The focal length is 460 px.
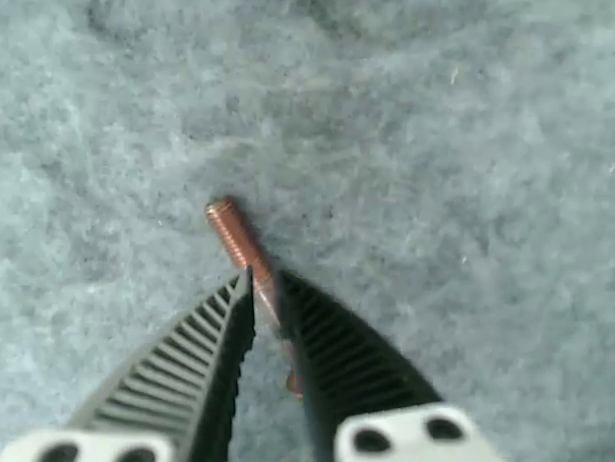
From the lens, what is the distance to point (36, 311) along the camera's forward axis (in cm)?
15.1

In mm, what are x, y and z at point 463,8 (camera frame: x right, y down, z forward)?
(42, -60, 126)

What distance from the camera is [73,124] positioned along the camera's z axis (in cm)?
13.2

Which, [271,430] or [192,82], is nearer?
[192,82]

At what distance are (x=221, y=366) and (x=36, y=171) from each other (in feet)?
0.29

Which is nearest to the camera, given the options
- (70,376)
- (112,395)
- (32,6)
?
(112,395)

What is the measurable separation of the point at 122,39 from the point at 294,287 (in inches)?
3.24

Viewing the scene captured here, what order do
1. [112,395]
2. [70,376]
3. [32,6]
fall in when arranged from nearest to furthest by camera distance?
[112,395]
[32,6]
[70,376]

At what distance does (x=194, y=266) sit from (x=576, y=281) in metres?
0.13

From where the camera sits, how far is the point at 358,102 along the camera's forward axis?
5.22 inches

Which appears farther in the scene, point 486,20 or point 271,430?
point 271,430

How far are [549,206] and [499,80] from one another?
0.04 metres

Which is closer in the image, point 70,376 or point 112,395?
point 112,395

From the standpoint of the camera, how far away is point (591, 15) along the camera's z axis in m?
0.13

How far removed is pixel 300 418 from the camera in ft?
0.55

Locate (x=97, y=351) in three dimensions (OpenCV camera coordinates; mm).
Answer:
(-72, 41, 156)

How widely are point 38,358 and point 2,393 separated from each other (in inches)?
0.83

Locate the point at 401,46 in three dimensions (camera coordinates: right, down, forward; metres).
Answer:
(0.026, -0.051, 0.128)

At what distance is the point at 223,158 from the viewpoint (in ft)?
0.45

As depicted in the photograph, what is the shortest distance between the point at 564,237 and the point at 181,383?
12.6cm

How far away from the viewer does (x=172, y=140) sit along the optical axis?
134mm

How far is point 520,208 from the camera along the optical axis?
145 mm

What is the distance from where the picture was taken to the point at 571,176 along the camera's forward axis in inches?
5.59
